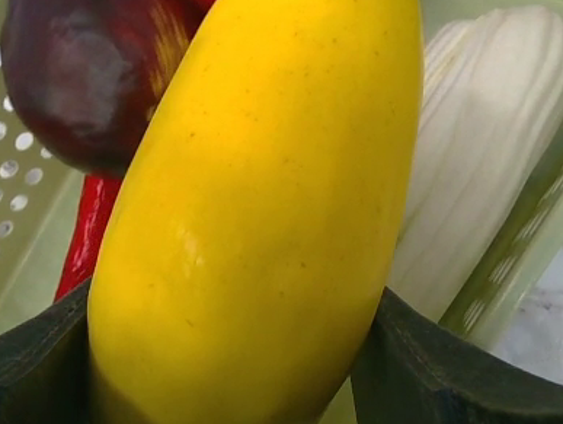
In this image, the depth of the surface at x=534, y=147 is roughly 17.3 cm.
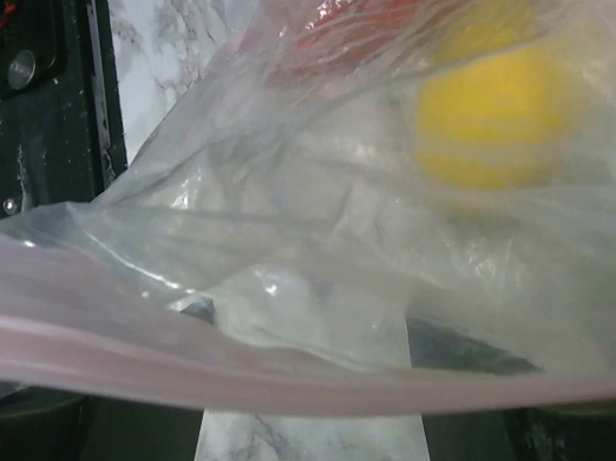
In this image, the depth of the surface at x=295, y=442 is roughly 21.9 cm.
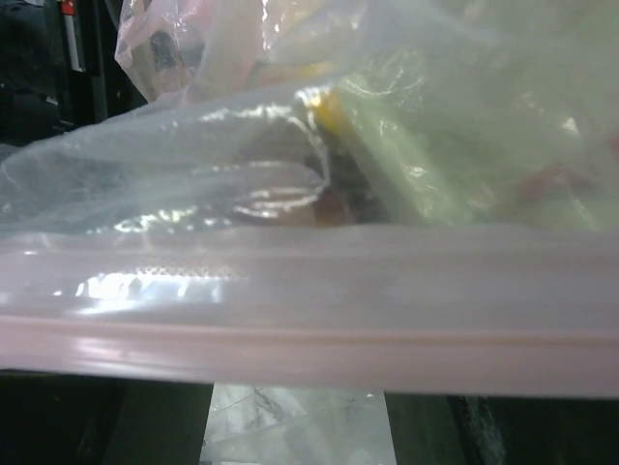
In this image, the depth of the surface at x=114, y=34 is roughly 22.0 cm.
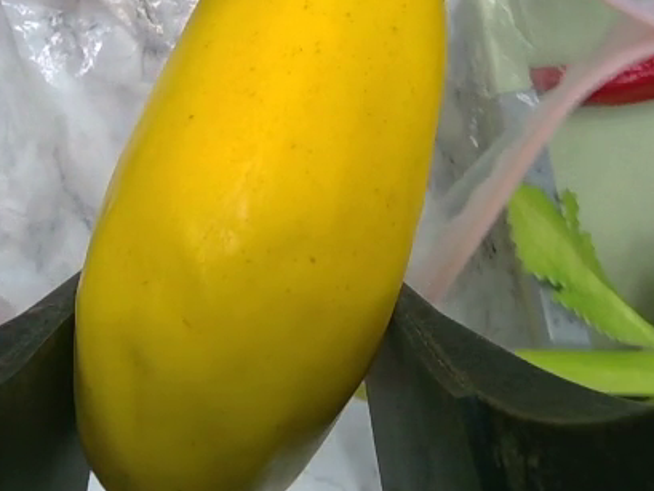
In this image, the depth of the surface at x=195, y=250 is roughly 8.7 cm.
